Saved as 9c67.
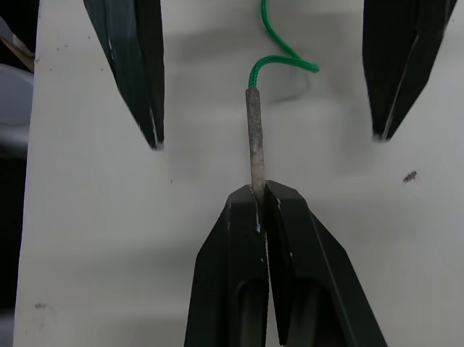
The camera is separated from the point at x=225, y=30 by 13.3 cm.
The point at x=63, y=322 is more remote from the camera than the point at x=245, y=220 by 3.1 cm.
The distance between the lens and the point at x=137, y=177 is 11.4 cm.
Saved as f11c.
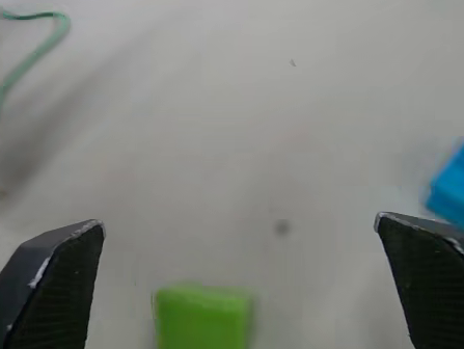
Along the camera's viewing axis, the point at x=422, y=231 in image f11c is 8.5 cm out.
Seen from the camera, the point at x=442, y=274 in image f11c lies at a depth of 7.6 cm.
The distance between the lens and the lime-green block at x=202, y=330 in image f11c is 12.5 cm.
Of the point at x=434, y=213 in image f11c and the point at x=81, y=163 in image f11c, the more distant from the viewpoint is the point at x=81, y=163 in image f11c.
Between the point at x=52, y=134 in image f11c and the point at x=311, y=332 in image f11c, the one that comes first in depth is the point at x=311, y=332 in image f11c.
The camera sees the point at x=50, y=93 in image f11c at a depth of 23.3 cm.
